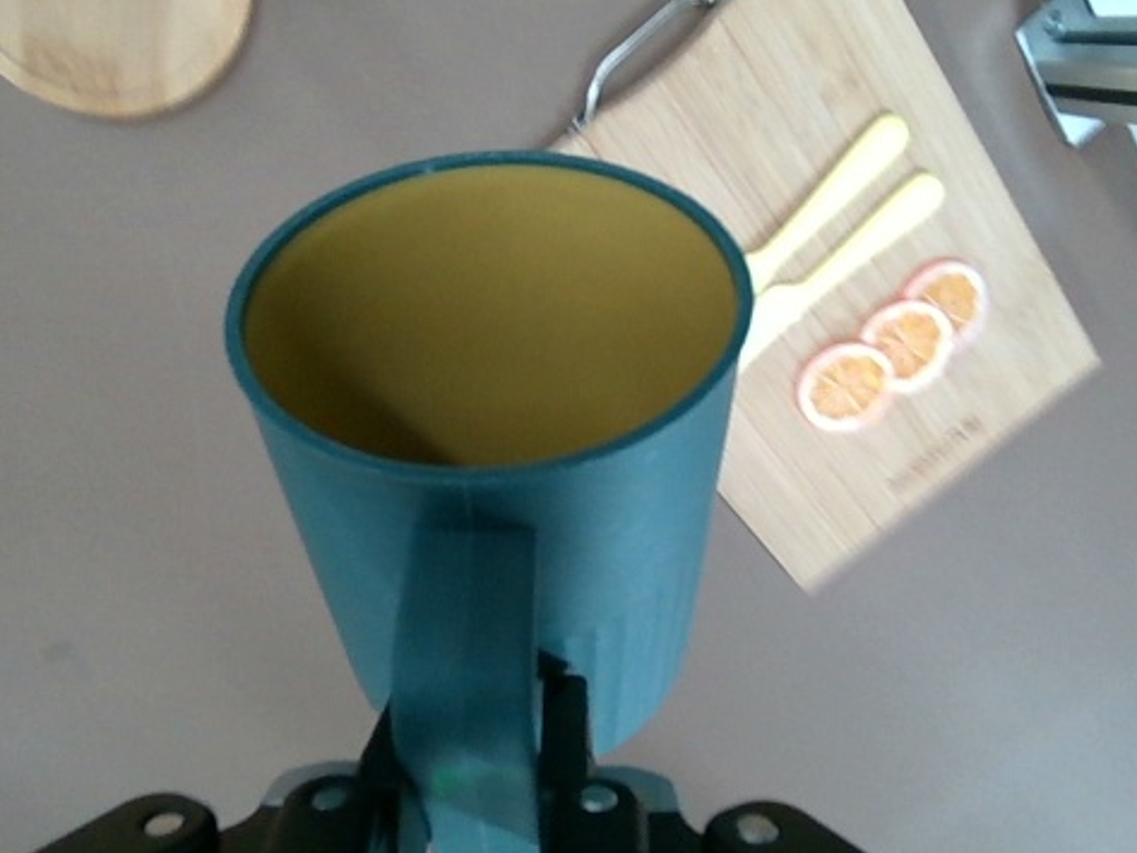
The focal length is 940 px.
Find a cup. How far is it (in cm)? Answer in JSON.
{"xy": [481, 342], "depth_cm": 19.1}
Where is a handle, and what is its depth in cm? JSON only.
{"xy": [878, 147], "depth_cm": 50.0}
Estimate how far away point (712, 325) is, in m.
0.156
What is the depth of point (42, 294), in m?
0.471
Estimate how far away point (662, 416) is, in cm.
12.5
